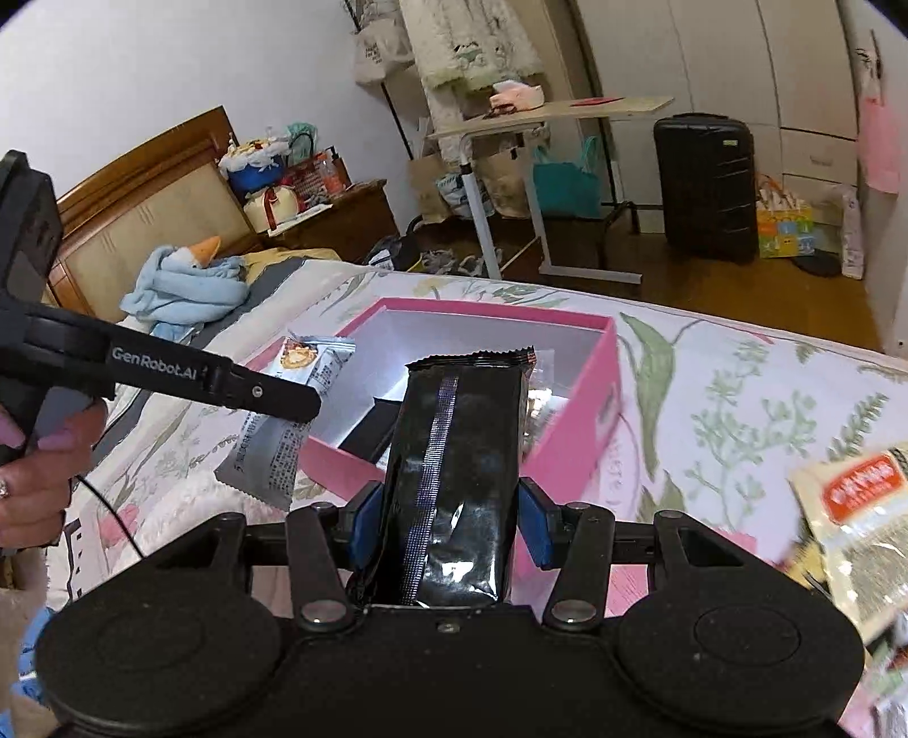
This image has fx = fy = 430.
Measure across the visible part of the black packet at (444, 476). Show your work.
True span ≈ 4.5 cm
Edge pixels: (387, 470), (516, 484)
Span in the image = √((516 - 387)² + (484 - 470)²) = 130 px
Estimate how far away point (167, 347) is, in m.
0.119
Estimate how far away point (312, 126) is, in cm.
132.6
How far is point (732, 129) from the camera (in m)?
0.919
